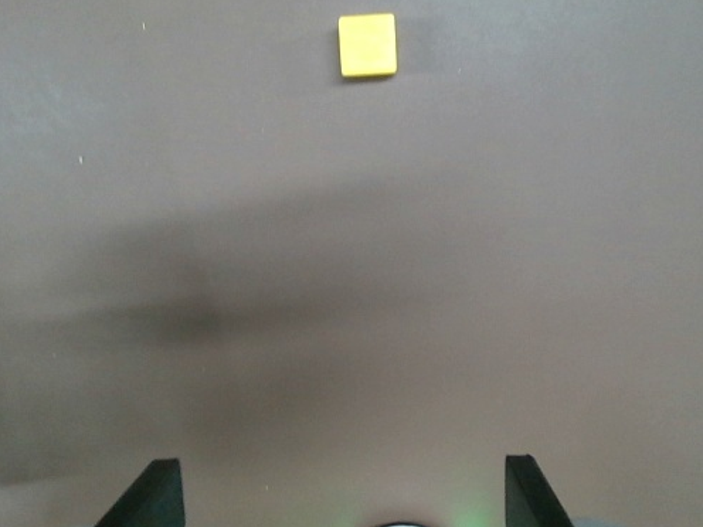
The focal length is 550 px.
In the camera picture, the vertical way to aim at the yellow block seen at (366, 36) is up.
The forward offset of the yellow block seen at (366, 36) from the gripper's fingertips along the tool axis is 0.352 meters.
